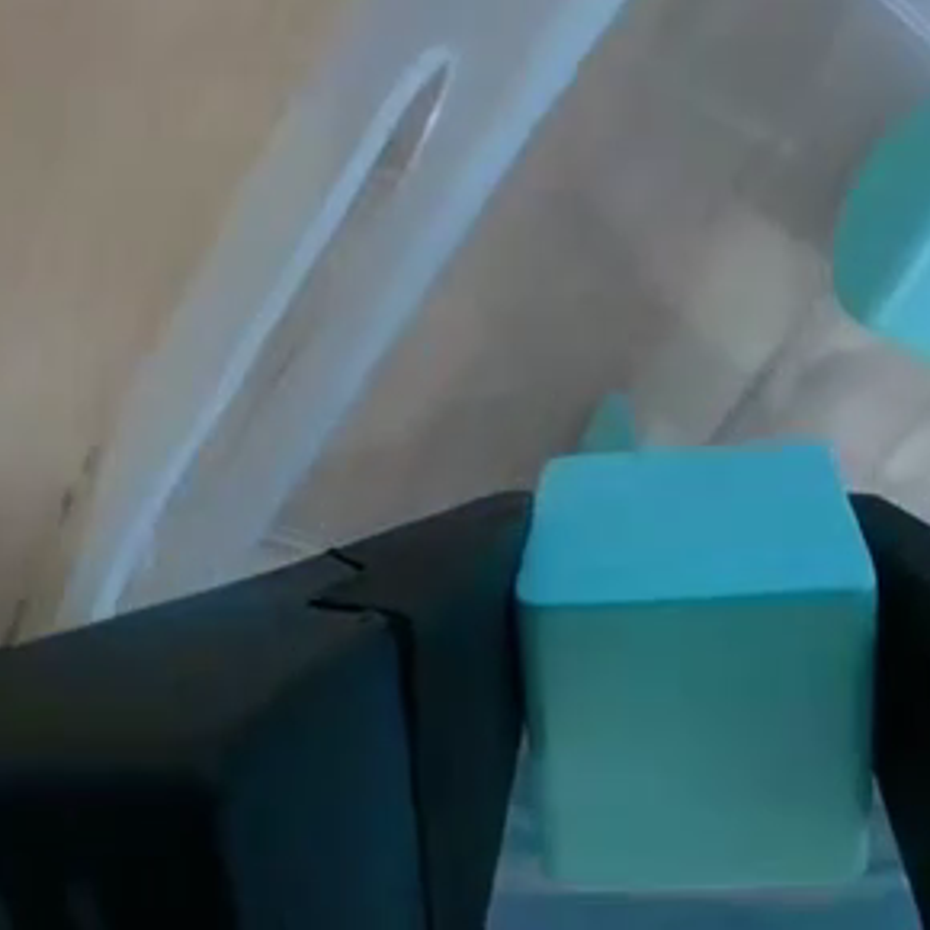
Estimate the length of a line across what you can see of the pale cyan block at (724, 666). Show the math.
Real span: about 2.8 cm
Endpoints: (528, 676), (871, 660)
Span in the image = sqrt((871 - 528)^2 + (676 - 660)^2) = 343 px
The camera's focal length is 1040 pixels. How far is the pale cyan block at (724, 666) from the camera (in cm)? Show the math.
Distance from the camera = focal length * real span / span in the image = 1040 * 2.8 / 343 = 8.5 cm
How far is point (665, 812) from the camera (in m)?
0.088
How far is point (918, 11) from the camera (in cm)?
14.6
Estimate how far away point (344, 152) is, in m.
0.131
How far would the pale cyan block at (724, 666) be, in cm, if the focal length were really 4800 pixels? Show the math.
Distance from the camera = focal length * real span / span in the image = 4800 * 2.8 / 343 = 39.2 cm
